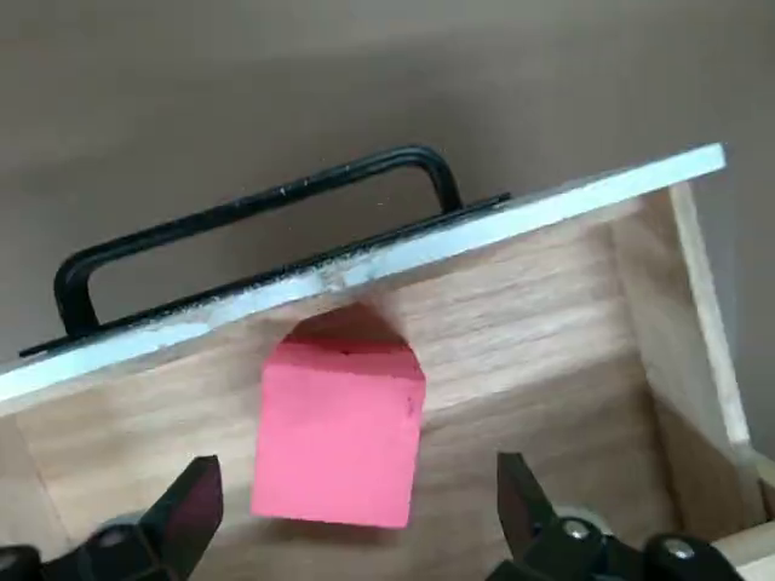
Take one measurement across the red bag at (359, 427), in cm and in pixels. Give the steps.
Physical size ≈ 5.8 cm
Opposite edges: (260, 419), (419, 433)
Size in the image = sqrt((419 - 260)^2 + (433 - 419)^2) = 160 px
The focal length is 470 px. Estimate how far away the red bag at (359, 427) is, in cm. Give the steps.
Depth = focal length * physical size / size in the image = 470 * 5.8 / 160 = 17.0 cm
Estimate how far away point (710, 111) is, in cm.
33.7
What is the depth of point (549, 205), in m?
0.150
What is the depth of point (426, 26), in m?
0.315
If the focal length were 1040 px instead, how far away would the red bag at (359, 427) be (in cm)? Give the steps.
Depth = focal length * physical size / size in the image = 1040 * 5.8 / 160 = 37.7 cm
